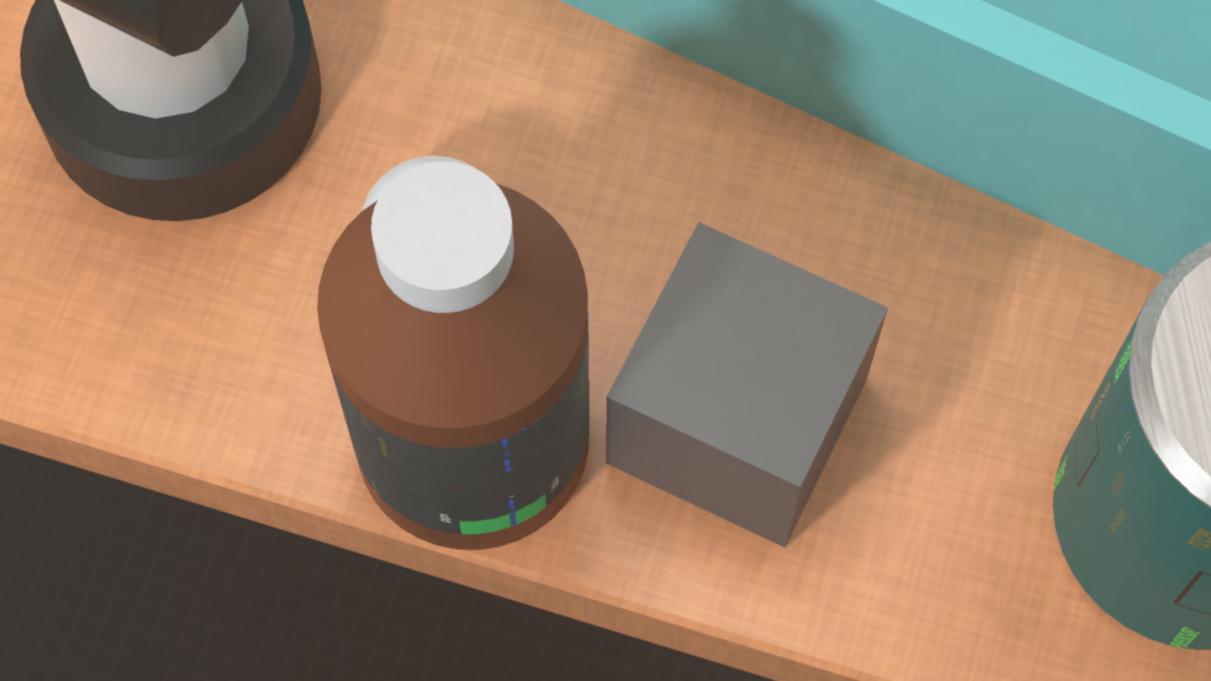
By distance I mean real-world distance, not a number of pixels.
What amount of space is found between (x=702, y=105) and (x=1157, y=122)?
139mm

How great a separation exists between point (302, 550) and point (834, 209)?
991mm

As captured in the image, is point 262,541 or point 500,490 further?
point 262,541

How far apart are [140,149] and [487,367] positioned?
15.1 centimetres

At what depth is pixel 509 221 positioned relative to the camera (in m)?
0.531

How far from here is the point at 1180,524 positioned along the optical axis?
564 millimetres

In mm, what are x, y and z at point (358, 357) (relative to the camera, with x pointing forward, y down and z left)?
(558, 4, 56)

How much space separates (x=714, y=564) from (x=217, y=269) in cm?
15.8

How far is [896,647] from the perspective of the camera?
642mm

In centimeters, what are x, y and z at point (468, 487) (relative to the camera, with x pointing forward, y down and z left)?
(60.1, 3.6, 3.3)

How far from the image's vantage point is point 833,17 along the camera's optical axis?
643mm

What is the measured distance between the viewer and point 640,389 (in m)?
0.612

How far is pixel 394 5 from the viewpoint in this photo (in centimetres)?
70.9

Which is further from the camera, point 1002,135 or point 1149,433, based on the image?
point 1002,135

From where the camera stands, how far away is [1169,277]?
56.3 centimetres

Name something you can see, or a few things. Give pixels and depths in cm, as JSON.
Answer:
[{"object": "bottle", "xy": [460, 356], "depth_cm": 54.8}]

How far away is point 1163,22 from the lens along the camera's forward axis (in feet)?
2.311

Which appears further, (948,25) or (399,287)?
(948,25)
